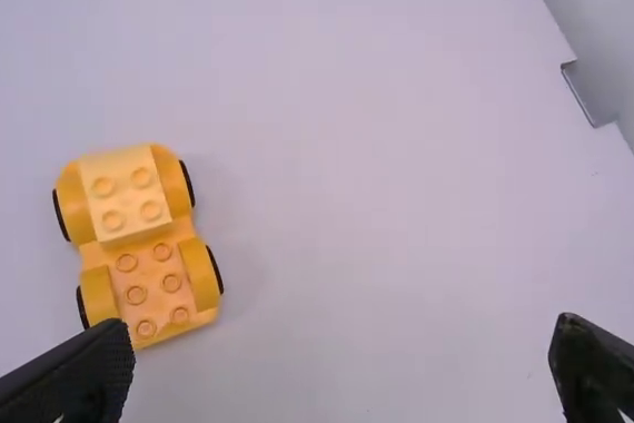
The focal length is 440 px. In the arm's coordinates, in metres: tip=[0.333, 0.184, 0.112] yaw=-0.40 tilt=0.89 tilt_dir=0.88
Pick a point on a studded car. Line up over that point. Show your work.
Studded car: at (138, 243)
Going straight down, the gripper lands at: (244, 350)
Gap right in the picture ~ -0.057 m
Gap up in the picture ~ 0.047 m
Picture right, in the arm's axes = (cos(yaw), sin(yaw)) = (cos(-0.40), sin(-0.40)) = (0.921, -0.389)
Picture up, in the arm's axes = (-sin(yaw), cos(yaw)) = (0.389, 0.921)
Move = gap right * picture right + gap up * picture up = -0.057 * (0.921, -0.389) + 0.047 * (0.389, 0.921) = (-0.034, 0.065) m
Target = tip + move = (0.333, 0.184) + (-0.034, 0.065) = (0.299, 0.249) m
Length of the move = sqrt((-0.034)**2 + 0.065**2) = 0.073 m
Lined up before moving (within 0.02 m)? 0.073 >= 0.02, so no
